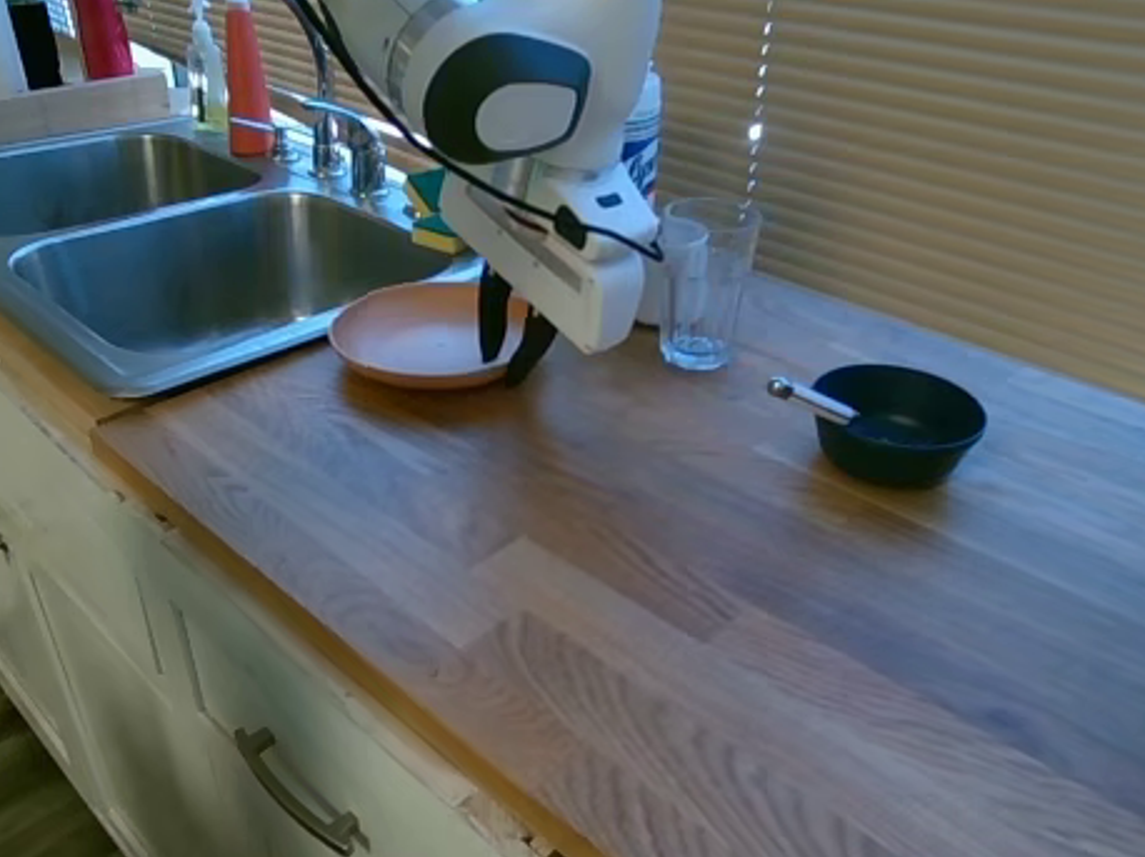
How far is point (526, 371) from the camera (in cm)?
79.8
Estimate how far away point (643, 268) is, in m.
0.69
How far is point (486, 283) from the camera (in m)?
0.80
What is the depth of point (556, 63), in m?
0.57
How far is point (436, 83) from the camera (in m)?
0.56
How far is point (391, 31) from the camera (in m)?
0.58
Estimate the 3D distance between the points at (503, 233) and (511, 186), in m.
0.07
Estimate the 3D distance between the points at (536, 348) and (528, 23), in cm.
26.8
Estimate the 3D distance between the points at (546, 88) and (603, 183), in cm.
11.3
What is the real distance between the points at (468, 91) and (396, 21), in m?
0.07
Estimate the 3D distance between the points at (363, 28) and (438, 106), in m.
0.09
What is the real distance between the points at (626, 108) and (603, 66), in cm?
4.1
